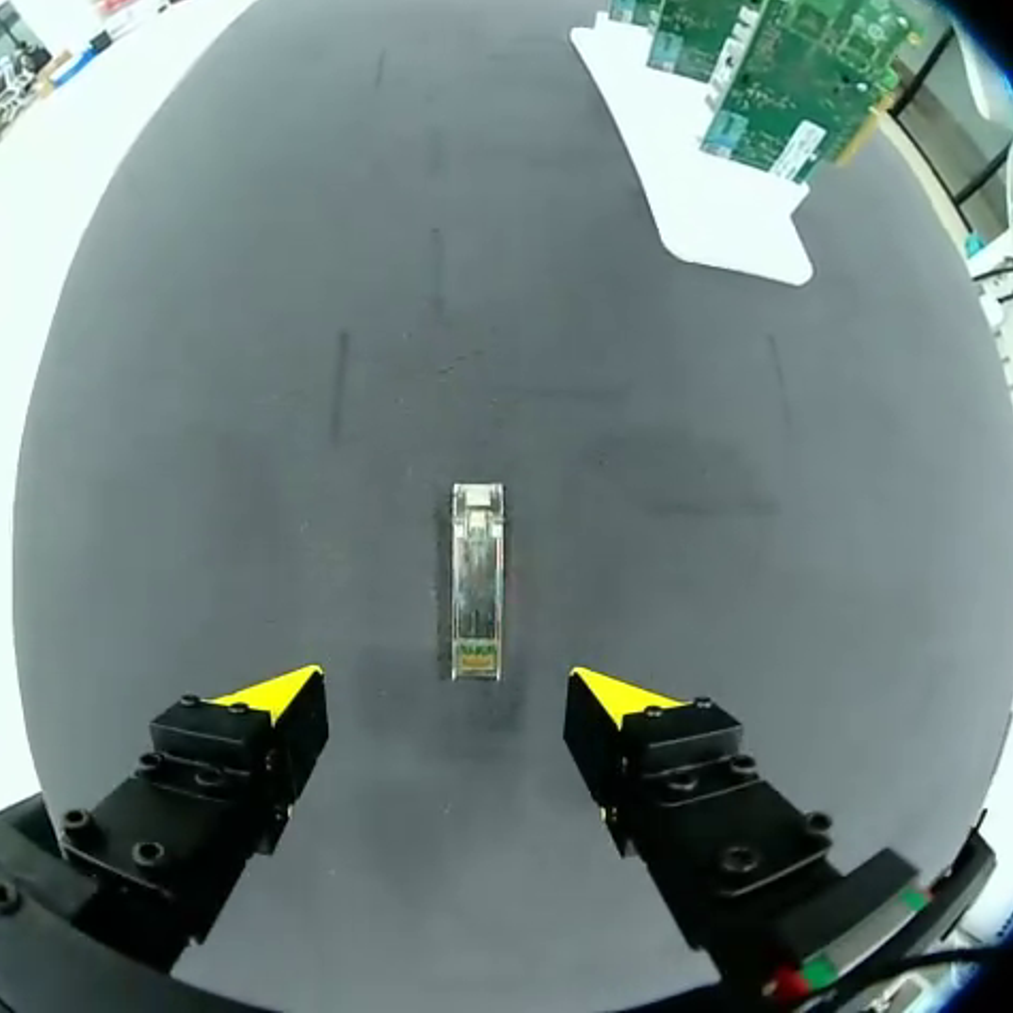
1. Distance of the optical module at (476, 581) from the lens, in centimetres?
around 13.0 centimetres
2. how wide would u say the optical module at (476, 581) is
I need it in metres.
around 0.016 metres
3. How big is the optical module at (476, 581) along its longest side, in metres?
around 0.058 metres
